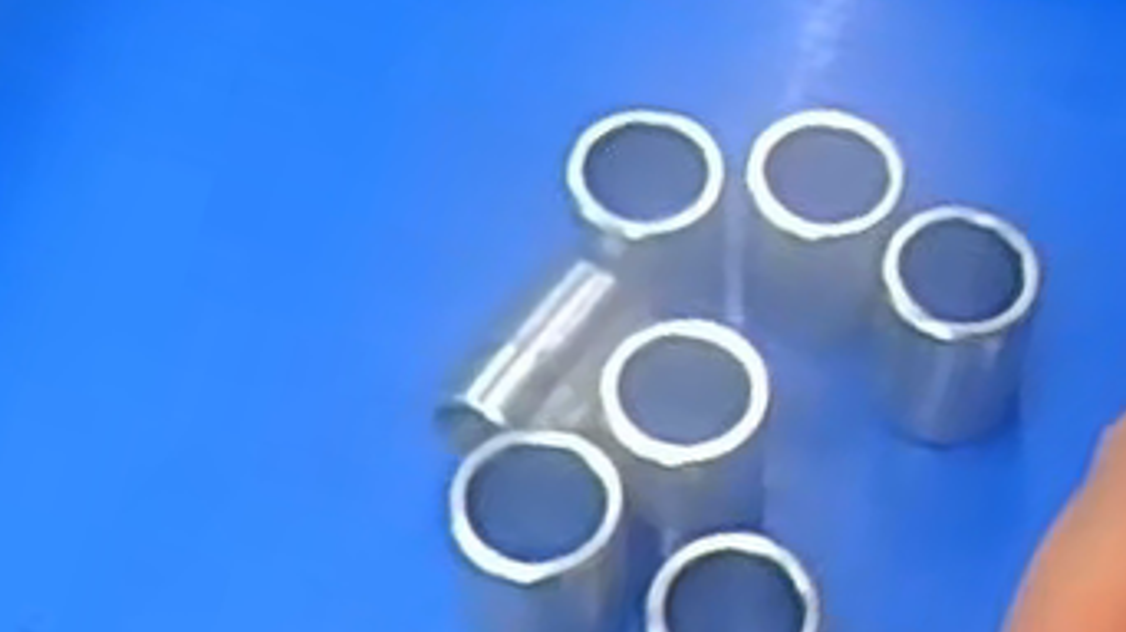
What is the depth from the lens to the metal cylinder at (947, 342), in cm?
33.3
